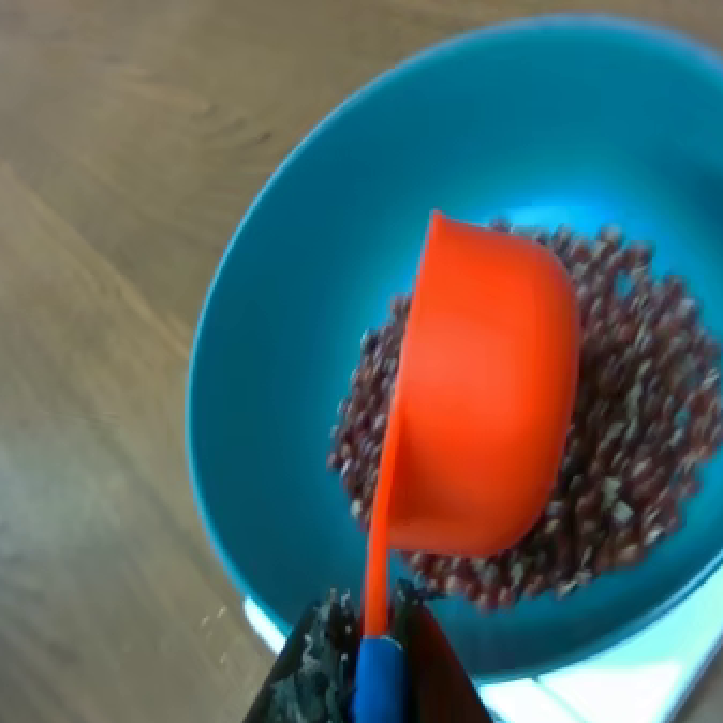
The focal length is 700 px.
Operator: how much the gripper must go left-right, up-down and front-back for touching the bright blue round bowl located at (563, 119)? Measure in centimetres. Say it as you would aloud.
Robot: right by five centimetres, up by six centimetres and forward by fourteen centimetres
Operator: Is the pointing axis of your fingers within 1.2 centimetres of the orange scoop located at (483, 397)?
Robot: no
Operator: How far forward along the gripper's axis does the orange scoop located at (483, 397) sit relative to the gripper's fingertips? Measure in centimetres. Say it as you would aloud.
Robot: four centimetres
